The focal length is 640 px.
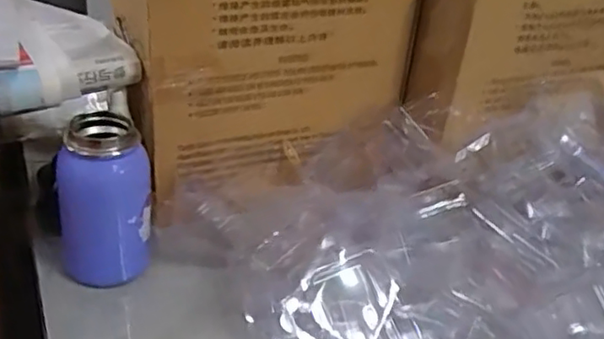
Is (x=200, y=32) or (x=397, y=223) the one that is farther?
(x=397, y=223)

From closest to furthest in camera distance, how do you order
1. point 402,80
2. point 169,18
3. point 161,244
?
point 169,18
point 161,244
point 402,80

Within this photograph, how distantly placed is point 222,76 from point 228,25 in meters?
0.049

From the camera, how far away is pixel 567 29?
67.8 centimetres

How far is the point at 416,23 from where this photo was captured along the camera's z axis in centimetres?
66.4

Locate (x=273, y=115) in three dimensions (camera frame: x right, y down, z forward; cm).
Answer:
(-2.8, -5.4, 64.4)

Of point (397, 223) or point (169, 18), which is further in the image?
point (397, 223)

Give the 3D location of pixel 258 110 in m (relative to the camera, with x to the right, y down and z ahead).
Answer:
(-0.043, -0.059, 0.632)

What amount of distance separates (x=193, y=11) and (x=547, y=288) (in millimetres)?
401

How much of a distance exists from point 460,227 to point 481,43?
183mm

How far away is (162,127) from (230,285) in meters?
0.158

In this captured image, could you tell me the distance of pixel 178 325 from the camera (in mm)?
544

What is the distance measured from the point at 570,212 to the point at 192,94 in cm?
39.6

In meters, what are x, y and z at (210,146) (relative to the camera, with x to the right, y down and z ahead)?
(-0.090, -0.023, 0.627)

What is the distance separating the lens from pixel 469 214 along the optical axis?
62.4 cm

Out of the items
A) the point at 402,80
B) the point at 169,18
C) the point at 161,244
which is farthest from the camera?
the point at 402,80

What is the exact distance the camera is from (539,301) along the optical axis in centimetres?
58.5

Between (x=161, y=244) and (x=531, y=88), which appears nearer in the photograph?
(x=161, y=244)

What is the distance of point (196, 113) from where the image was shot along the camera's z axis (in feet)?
1.967

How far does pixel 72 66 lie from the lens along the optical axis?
54.9cm

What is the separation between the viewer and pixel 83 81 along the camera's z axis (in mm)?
553

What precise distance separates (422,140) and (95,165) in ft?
1.101

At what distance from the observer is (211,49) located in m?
0.569
